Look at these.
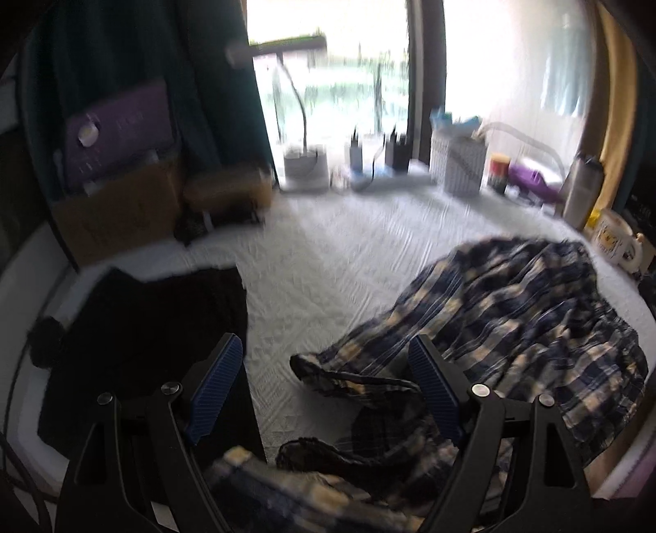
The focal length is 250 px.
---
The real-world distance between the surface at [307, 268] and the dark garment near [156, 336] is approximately 7.6 inches.
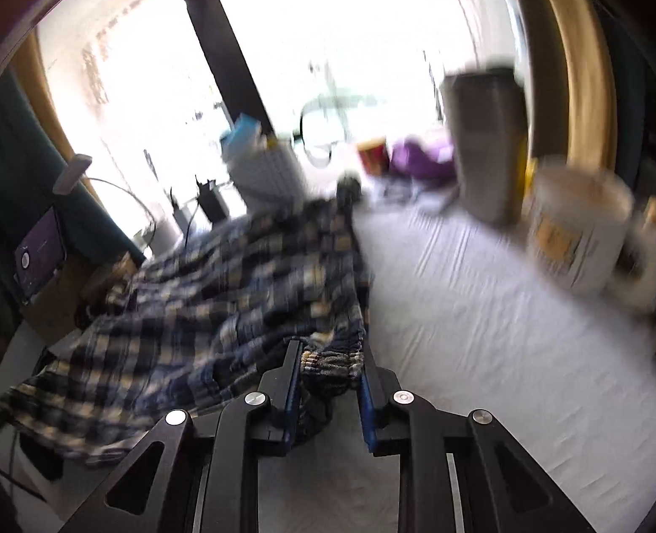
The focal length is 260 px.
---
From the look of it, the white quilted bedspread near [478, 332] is 6.4 inches from the camera.
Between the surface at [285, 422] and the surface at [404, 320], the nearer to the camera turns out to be the surface at [285, 422].
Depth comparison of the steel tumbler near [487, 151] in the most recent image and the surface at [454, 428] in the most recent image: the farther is the steel tumbler near [487, 151] in the most recent image.
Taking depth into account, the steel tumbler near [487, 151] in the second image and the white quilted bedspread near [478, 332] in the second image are 6.5 inches apart.
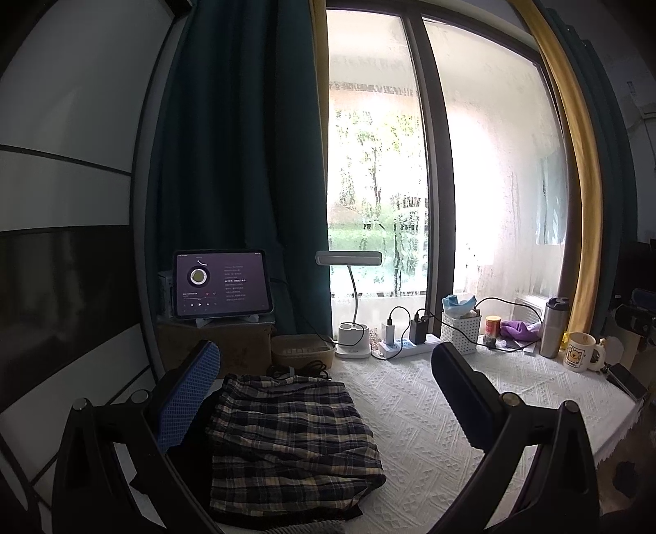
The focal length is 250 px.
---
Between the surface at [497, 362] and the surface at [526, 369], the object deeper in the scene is the surface at [497, 362].
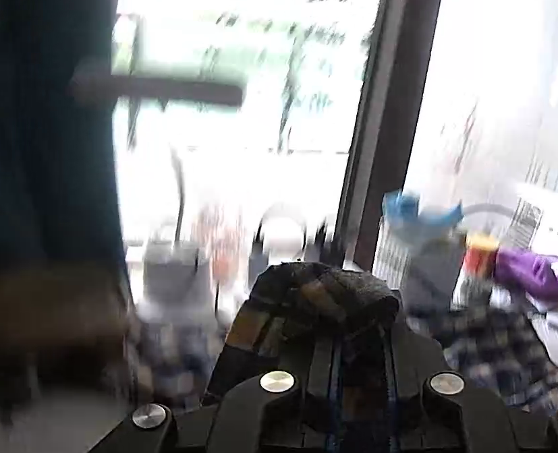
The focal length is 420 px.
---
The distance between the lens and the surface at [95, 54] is 13.6 inches.
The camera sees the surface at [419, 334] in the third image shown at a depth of 26.0 inches.
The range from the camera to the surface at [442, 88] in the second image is 7.5 inches.
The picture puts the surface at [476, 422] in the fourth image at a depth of 2.5 inches.
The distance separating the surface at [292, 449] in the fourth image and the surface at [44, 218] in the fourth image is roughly 17.6 inches.
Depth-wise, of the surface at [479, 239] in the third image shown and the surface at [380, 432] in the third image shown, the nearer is the surface at [380, 432] in the third image shown.
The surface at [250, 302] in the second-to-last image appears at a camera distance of 22.9 inches.
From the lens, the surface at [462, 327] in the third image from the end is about 6.8 inches away.
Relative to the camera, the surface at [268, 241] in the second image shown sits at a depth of 12.2 inches.
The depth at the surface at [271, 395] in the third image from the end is 3.1 inches.
